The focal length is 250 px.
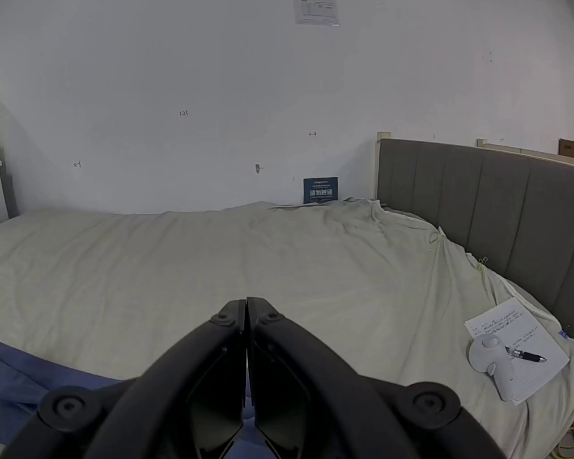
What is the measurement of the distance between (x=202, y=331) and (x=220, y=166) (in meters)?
1.149

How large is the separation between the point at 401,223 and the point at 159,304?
0.786 metres

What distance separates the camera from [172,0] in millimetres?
792

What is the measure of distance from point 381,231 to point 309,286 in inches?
14.76

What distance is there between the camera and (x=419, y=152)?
2.674ft

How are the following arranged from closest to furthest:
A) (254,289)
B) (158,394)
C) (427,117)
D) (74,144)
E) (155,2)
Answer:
(158,394) < (254,289) < (155,2) < (74,144) < (427,117)

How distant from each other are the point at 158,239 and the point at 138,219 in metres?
0.277

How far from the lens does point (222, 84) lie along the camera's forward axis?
1.006m

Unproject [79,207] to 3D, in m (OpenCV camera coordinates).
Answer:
(-1.143, -0.081, 1.091)

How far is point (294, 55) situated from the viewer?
3.298 ft

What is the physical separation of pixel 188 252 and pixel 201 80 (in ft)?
2.642

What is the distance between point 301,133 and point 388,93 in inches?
20.53

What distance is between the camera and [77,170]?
3.345 feet

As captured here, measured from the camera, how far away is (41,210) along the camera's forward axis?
101.0cm

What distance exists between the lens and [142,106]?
97.6 cm

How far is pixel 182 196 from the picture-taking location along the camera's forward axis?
1.163m

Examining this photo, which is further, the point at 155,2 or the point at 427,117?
the point at 427,117

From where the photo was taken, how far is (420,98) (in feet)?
3.818

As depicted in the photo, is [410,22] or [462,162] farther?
[410,22]

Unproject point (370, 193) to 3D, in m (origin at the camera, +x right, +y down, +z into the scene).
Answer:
(0.446, -0.180, 1.306)

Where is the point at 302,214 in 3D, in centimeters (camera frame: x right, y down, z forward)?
(6.5, -6.2, 104.2)

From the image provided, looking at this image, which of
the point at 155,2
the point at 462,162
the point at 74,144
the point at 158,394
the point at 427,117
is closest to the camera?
the point at 158,394

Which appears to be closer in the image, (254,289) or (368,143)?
(254,289)
